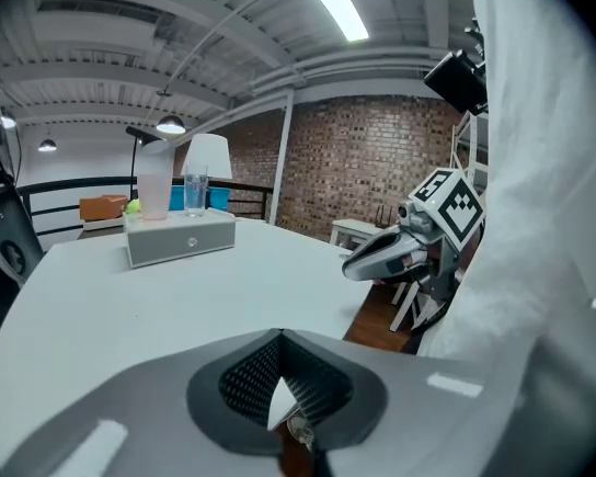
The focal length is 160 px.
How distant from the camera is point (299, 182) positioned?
241.6 cm

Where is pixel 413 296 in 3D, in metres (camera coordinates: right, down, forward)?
(0.911, 0.437, 1.127)

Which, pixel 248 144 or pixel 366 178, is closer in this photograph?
pixel 366 178

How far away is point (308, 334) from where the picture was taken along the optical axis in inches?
3.74

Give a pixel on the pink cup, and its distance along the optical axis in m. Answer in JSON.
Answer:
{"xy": [155, 186], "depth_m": 0.258}

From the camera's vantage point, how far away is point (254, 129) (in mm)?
2739

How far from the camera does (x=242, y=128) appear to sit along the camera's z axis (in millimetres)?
2894

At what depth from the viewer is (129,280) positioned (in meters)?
0.18

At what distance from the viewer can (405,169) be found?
1.67 metres

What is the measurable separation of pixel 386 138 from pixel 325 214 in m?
1.21

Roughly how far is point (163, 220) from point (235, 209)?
3072mm

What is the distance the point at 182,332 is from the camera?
13.5cm

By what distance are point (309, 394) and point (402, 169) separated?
7.174 feet

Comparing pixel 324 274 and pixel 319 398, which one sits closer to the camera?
pixel 319 398

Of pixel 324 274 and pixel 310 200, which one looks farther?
pixel 310 200

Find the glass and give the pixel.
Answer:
(194,191)

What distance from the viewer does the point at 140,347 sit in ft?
0.32

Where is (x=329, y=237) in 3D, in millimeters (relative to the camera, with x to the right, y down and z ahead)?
(434, -17, 2294)

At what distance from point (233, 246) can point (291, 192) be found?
7.315 ft
